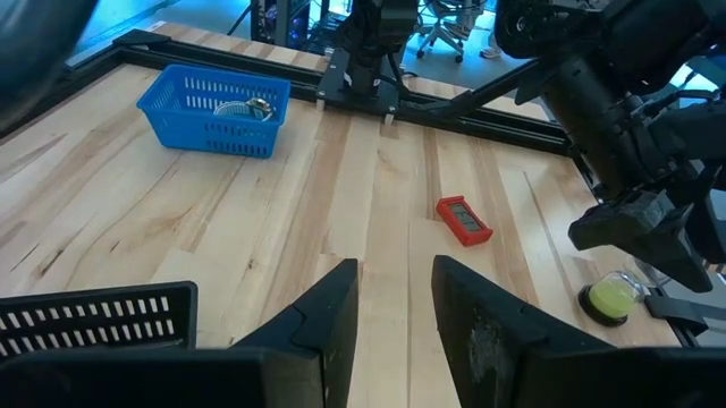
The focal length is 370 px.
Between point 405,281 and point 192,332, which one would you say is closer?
point 192,332

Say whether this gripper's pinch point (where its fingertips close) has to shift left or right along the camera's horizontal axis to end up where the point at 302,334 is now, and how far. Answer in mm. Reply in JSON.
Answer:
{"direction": "left", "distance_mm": 21}

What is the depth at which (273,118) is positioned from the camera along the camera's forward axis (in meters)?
0.469

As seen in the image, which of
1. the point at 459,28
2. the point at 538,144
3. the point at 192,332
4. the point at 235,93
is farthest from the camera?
the point at 459,28

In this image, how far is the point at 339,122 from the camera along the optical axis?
54.4 cm

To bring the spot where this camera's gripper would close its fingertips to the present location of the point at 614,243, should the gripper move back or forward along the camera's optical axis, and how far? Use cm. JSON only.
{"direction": "forward", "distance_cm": 14.2}

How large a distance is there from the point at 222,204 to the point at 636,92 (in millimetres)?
379

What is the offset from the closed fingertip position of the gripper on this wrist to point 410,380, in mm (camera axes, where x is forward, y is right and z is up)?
(173, 24, -114)

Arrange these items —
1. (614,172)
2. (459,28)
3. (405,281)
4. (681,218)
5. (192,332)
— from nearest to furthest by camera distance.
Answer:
1. (192,332)
2. (681,218)
3. (614,172)
4. (405,281)
5. (459,28)

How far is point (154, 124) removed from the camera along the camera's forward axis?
402 millimetres

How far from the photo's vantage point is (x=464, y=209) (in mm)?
427

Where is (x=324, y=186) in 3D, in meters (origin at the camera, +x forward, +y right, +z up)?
(0.431, -0.047, 0.025)

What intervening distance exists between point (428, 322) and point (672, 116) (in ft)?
0.804

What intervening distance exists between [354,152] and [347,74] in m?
0.146

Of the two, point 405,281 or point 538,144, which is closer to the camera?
point 405,281

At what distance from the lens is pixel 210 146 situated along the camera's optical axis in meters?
0.431

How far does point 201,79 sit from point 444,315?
48.9 centimetres

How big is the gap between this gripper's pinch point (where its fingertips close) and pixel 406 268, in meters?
0.260

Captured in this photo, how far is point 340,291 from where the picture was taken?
0.264 feet

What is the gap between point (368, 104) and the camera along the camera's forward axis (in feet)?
1.808

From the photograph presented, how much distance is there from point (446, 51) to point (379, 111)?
309.9cm

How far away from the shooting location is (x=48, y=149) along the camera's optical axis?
1.285 feet

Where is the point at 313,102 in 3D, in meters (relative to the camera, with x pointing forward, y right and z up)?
(0.573, -0.081, 0.164)

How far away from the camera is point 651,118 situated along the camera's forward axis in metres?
0.276

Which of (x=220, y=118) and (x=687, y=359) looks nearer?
(x=687, y=359)

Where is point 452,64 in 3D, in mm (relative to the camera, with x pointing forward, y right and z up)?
(3091, 731, 1211)

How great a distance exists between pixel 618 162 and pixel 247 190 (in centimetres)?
34.7
